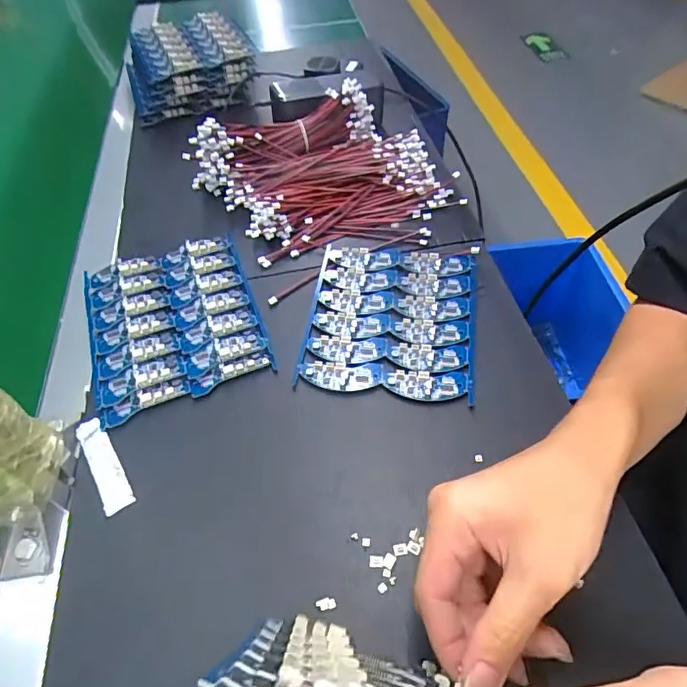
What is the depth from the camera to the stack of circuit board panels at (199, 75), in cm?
66.8
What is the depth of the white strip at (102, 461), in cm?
35.9
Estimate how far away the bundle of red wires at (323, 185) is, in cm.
51.4
